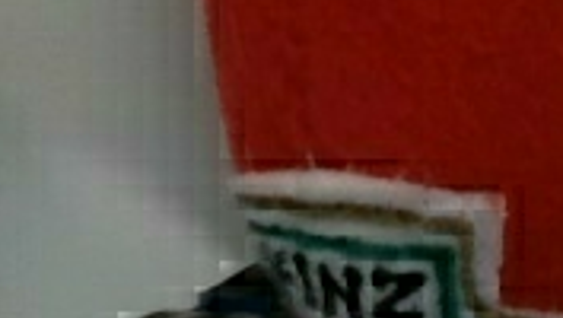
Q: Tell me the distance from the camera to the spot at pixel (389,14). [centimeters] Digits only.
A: 14
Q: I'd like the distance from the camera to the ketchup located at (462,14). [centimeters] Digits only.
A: 14
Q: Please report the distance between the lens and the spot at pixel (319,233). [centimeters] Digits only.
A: 14
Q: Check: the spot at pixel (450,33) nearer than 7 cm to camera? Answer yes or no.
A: no
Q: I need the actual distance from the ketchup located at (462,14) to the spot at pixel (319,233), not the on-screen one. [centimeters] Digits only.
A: 4
